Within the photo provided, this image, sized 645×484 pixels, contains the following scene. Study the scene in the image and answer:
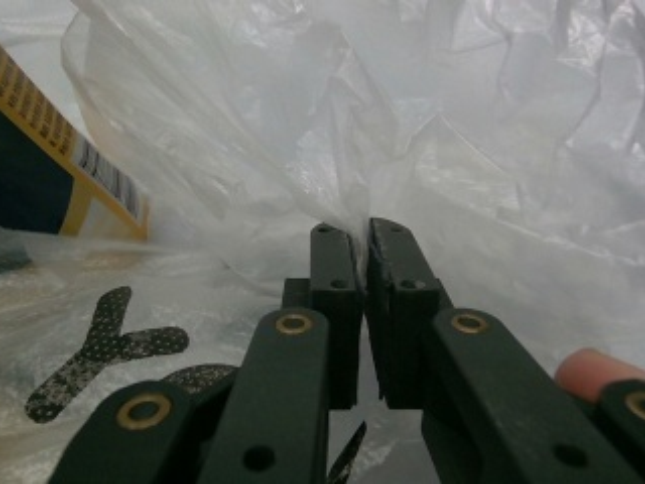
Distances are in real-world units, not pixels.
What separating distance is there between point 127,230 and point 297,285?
0.08 meters

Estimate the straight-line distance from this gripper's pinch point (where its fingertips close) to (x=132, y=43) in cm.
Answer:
12.8

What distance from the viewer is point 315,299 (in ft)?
0.26

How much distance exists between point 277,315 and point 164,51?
0.14 m

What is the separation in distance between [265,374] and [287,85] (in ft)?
0.44

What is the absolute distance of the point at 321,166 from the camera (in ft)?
0.49

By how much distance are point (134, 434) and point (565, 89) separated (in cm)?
19.2

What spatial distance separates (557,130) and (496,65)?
3.8 cm

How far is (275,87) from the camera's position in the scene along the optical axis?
0.17 m

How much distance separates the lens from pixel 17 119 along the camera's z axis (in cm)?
10.7

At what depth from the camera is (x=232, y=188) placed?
15.3 cm

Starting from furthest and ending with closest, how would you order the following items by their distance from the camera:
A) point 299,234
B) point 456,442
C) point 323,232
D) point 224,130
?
point 224,130, point 299,234, point 323,232, point 456,442

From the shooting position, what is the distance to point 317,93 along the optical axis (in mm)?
168

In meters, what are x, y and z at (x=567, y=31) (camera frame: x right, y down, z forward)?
(0.104, -0.089, 0.182)

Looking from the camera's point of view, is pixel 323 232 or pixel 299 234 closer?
pixel 323 232

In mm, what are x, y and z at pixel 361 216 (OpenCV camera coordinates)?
(11, -7, 126)

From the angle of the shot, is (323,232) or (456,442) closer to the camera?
(456,442)

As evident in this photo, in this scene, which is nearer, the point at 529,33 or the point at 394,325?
the point at 394,325

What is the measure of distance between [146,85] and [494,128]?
0.447ft

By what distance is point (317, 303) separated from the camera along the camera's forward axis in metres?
0.08

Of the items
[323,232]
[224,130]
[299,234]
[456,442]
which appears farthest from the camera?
[224,130]

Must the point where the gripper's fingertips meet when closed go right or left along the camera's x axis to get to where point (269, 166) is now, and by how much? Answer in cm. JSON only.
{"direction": "left", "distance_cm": 3.0}

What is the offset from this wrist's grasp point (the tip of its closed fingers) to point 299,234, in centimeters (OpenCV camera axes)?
(-1.8, -0.9, 2.8)

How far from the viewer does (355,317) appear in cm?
8.1

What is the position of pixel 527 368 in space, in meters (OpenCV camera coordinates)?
(0.029, 0.018, 0.061)

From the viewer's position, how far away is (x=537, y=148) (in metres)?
0.17

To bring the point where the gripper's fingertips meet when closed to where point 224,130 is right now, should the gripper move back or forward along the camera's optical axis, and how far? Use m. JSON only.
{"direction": "forward", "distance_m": 0.050}
